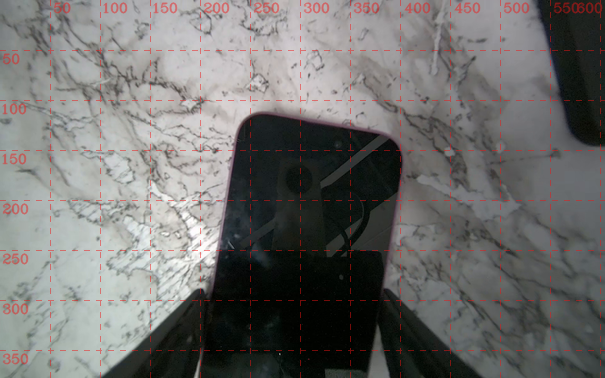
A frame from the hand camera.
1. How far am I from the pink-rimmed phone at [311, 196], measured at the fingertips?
roughly 4.6 cm
